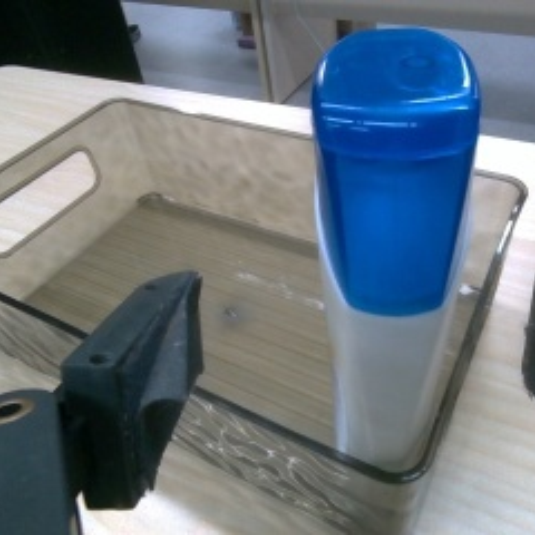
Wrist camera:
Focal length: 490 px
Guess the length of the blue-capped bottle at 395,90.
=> Roughly 11.1 cm.
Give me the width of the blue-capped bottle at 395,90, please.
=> Roughly 3.0 cm.
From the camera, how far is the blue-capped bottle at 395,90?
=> Roughly 8.8 cm.
